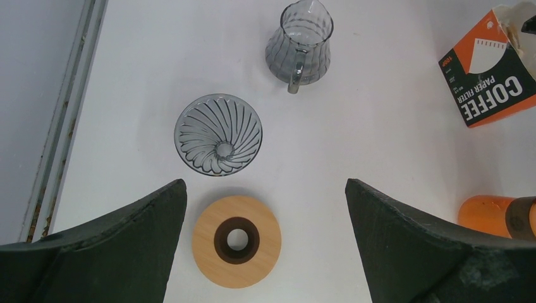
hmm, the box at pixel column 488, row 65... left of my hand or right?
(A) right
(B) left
(A)
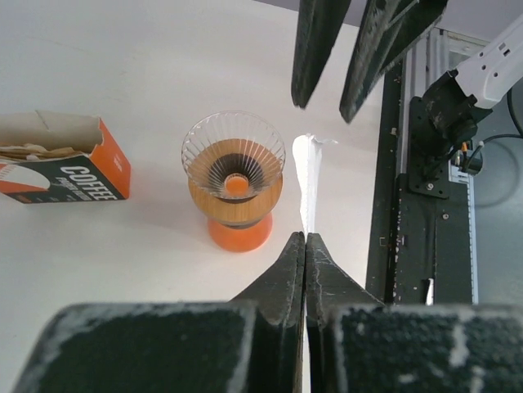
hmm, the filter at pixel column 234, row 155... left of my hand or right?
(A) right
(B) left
(B)
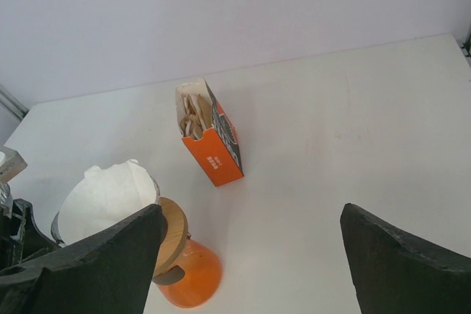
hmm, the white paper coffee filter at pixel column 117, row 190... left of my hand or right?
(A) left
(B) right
(A)
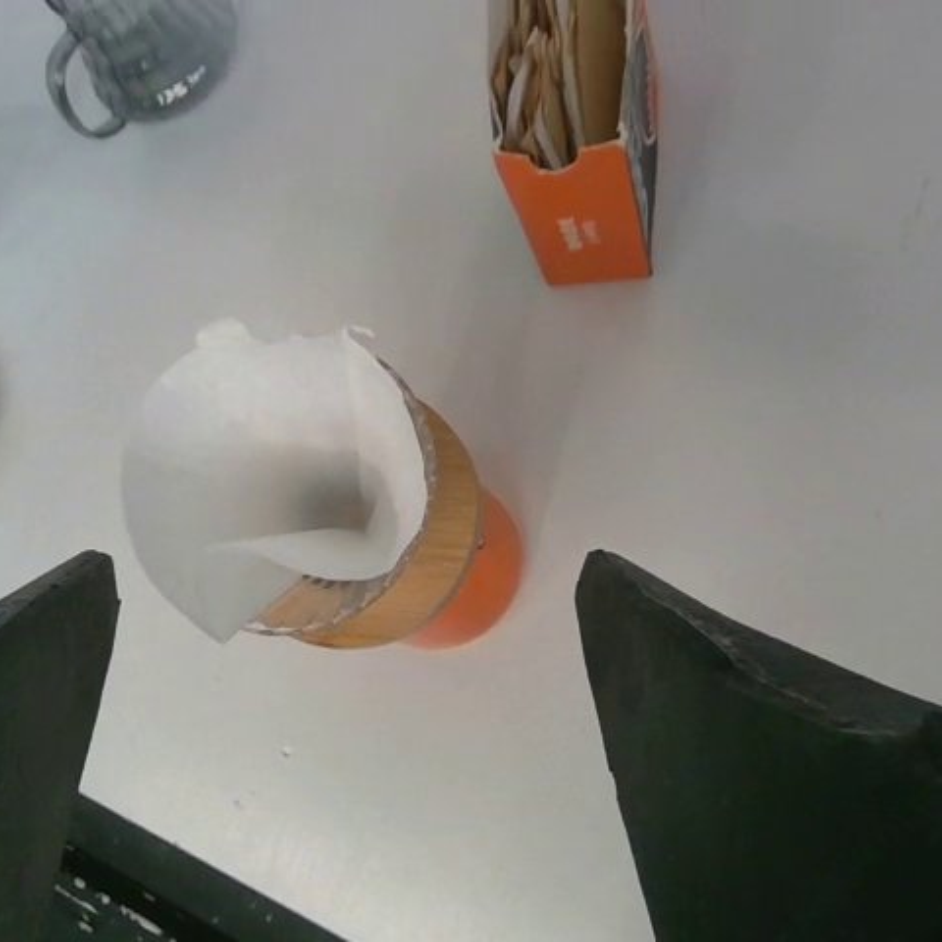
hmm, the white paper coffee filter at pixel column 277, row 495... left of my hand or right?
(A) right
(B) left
(B)
